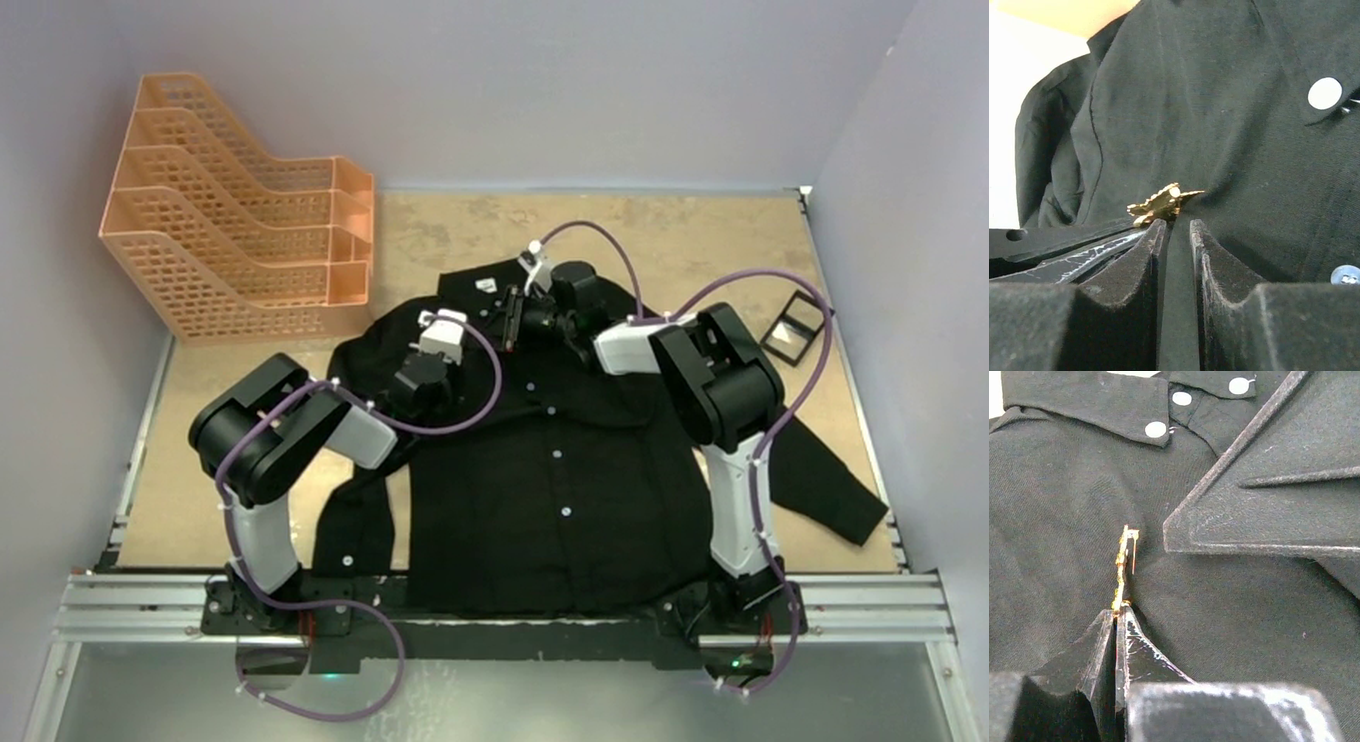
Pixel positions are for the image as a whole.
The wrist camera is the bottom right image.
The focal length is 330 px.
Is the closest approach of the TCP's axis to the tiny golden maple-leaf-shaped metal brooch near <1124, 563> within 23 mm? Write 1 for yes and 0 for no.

1

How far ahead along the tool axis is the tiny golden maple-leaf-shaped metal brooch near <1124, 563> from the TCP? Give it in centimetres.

around 2.1 cm

